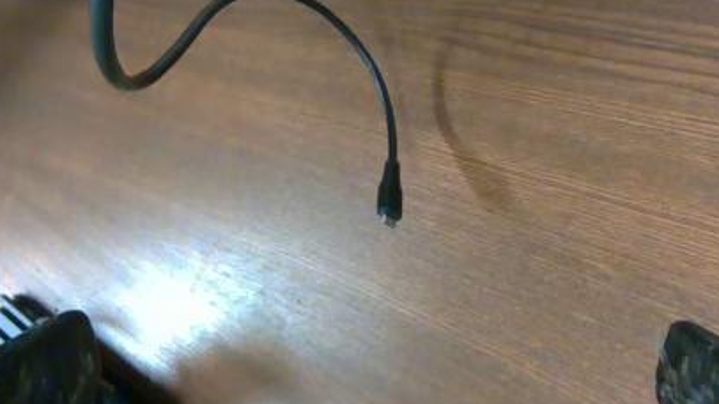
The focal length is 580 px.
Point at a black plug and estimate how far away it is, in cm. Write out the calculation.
Location: (390, 197)
Opposite edges: (390, 162), (390, 225)
Size in the image = 225 − 162 = 63 px
True size ≈ 4.3 cm
Distance = focal length × true size / size in the image = 580 × 4.3 / 63 = 39.6 cm
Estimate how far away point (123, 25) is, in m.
0.615
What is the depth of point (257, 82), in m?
0.483
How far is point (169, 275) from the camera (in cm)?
48.6
